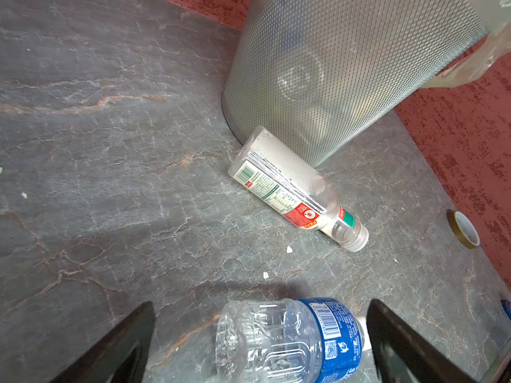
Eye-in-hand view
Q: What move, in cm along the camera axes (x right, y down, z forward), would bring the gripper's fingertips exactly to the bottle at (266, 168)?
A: (0.7, -7.4, 14.9)
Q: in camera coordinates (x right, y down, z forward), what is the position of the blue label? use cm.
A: (6.8, 11.2, 18.8)
